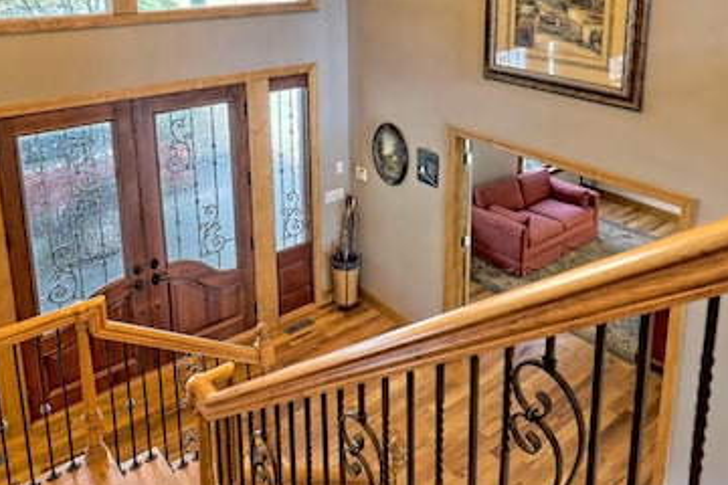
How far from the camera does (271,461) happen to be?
227 cm

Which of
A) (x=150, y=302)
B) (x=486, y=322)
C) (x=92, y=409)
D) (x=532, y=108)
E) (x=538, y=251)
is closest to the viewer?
(x=486, y=322)

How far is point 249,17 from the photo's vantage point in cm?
566

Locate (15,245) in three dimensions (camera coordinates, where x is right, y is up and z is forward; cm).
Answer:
(-221, -1, 510)

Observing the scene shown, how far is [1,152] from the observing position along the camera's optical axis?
4900 mm

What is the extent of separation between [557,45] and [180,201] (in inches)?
117

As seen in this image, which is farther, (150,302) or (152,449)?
(150,302)

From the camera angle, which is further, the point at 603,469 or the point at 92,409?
the point at 603,469

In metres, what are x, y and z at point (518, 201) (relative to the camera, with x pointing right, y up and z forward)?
(1.68, 0.45, 8.30)

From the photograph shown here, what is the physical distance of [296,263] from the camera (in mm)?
6729

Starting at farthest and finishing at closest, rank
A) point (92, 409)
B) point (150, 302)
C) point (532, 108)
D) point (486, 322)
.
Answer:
point (150, 302), point (532, 108), point (92, 409), point (486, 322)

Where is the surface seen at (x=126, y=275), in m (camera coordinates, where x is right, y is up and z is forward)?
(-1.69, -0.23, 5.70)

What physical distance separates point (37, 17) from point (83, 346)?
216 centimetres

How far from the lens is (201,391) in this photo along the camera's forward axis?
266cm

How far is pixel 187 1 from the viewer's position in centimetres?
541

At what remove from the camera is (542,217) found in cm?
809

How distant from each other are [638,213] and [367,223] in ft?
14.6

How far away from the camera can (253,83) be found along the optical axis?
5.85 meters

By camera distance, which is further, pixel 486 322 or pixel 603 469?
pixel 603 469

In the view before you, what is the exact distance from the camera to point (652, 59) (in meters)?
3.97

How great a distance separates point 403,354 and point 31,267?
450 centimetres

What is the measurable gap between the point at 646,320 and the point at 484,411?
481cm

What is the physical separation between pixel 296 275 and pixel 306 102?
1.51 meters
